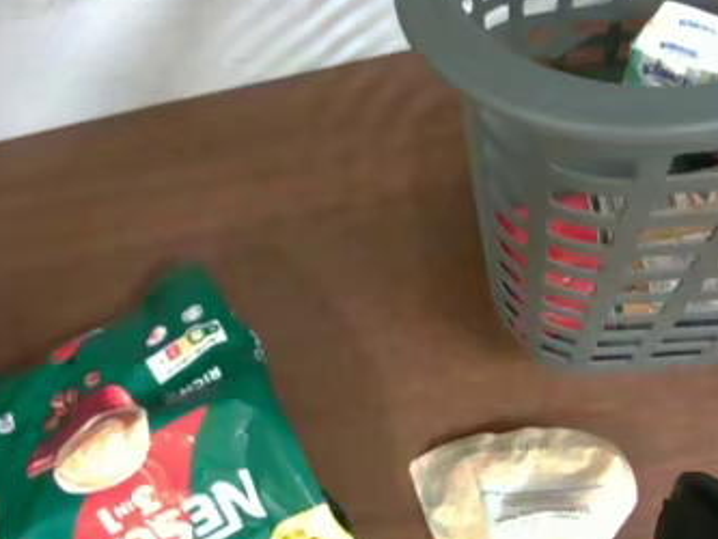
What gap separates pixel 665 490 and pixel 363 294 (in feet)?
0.717

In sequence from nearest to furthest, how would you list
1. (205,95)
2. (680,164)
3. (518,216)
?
(680,164) → (518,216) → (205,95)

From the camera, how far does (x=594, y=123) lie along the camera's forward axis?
182 mm

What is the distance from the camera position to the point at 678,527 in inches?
3.70

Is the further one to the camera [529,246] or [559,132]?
[529,246]

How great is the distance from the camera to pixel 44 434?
39.0cm

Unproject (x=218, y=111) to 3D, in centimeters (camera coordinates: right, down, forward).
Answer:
(-12.2, -13.8, 60.3)

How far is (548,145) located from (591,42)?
0.314 metres

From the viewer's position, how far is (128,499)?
0.360 metres

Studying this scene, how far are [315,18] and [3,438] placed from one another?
1.284 feet

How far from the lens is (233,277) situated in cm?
51.0

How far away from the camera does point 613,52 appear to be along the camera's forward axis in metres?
0.508

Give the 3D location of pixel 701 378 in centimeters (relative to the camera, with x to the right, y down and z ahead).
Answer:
(20.4, 6.5, 42.8)

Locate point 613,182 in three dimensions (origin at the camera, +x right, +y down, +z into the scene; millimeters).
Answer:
(83, -29, 233)

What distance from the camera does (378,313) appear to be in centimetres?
47.9

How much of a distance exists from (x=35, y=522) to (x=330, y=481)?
16.6cm

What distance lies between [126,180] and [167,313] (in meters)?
0.198

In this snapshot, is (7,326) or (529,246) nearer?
(529,246)

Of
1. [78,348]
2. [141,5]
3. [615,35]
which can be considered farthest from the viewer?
[141,5]

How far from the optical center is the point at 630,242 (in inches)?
10.43

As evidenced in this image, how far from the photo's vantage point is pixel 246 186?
1.818ft

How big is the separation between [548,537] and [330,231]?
26.3cm

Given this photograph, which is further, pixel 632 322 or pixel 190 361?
pixel 190 361
